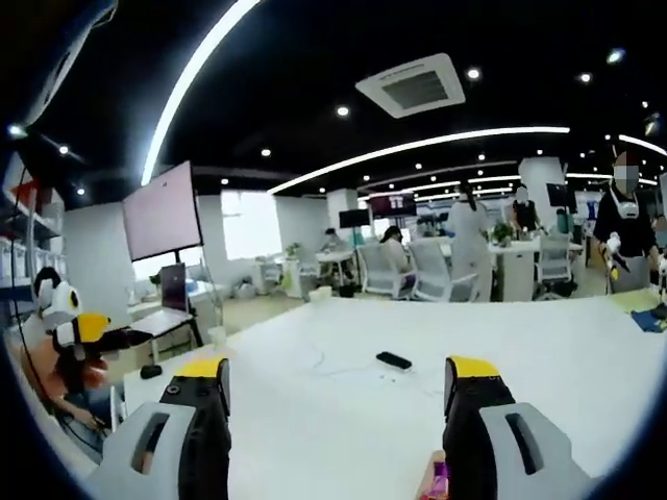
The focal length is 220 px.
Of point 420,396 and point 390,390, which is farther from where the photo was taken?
point 390,390

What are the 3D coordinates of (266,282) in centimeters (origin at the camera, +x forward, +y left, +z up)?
(471.3, 157.9, -54.4)

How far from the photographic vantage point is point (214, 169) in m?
3.606

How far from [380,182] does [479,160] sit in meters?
2.621

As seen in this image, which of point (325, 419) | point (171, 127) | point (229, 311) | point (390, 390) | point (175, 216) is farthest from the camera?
point (229, 311)

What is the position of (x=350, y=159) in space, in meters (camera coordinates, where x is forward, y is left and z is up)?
(4.128, -0.266, 1.982)

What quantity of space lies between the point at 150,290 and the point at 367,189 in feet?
17.942

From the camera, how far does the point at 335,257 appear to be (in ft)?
13.056

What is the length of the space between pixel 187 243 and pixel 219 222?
4.433 metres

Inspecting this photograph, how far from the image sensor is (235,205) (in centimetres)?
487.2

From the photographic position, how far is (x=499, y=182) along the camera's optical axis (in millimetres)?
4357

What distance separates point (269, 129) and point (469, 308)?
3246mm

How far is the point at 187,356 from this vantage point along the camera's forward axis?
25.51 inches

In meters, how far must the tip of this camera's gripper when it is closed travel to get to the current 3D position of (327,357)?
0.573

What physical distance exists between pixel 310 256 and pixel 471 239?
2845 millimetres

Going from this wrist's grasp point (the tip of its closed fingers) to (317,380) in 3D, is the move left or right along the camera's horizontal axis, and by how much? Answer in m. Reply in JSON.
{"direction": "left", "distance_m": 0.064}

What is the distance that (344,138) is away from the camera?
129.08 inches

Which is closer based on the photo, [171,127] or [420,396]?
[420,396]

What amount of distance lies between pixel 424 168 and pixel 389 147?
5.371 ft

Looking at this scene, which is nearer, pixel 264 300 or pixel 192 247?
pixel 192 247

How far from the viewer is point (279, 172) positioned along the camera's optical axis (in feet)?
14.965

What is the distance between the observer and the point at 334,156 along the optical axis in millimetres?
4081

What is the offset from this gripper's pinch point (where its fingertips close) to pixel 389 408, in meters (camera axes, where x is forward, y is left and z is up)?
(0.250, -0.098, -0.262)

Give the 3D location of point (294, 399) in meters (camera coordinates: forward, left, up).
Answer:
(0.445, 0.103, -0.339)

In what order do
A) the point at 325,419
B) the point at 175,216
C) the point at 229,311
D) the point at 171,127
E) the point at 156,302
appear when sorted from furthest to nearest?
the point at 229,311 → the point at 171,127 → the point at 156,302 → the point at 175,216 → the point at 325,419

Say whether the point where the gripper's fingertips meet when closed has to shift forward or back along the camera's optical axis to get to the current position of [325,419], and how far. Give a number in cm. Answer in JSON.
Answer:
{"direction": "forward", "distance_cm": 24.3}

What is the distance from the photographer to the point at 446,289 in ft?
5.180
